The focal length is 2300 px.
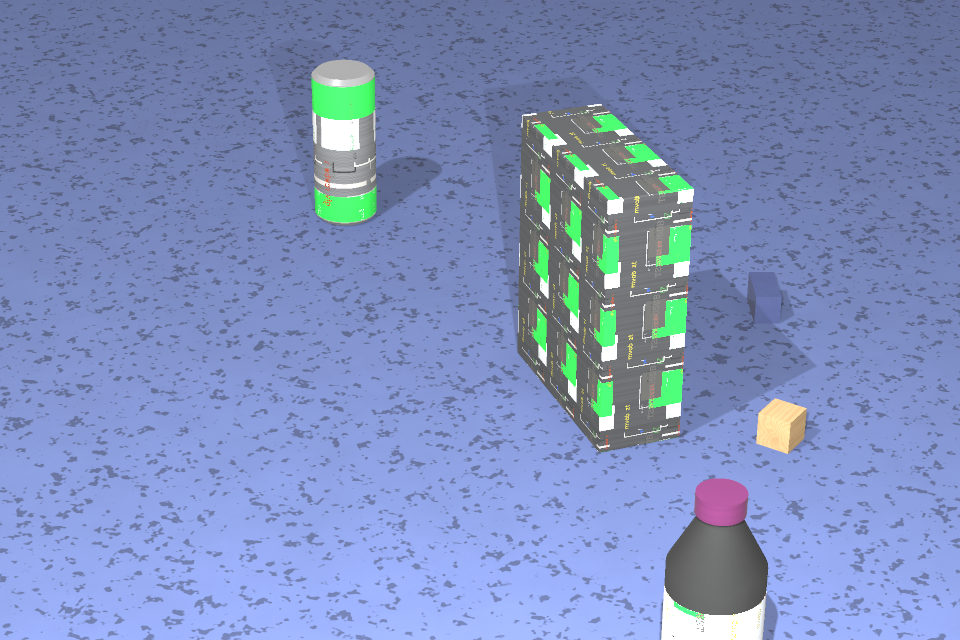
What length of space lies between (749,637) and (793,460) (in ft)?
1.091

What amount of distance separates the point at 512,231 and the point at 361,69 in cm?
18.8

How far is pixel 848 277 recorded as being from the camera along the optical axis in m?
1.894

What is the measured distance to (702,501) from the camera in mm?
1298

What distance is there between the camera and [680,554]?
1316 millimetres

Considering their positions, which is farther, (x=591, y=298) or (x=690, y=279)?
(x=690, y=279)

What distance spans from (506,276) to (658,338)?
294 mm

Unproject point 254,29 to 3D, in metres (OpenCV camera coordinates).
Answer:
(-0.233, -0.300, 2.379)

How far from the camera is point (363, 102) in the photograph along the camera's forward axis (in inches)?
75.62

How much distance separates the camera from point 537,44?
234.9cm

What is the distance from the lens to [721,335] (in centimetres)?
180.4

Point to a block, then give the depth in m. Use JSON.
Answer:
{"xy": [764, 297], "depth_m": 1.811}

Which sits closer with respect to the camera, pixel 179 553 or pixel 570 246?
pixel 179 553

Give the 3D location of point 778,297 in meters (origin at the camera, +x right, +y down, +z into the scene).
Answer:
(0.235, -0.018, 1.811)

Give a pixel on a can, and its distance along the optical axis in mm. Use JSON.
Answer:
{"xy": [344, 142], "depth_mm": 1931}

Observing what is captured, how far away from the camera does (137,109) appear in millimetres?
2191

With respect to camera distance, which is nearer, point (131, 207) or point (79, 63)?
point (131, 207)

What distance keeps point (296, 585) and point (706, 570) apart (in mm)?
316

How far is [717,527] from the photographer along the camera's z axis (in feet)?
4.271
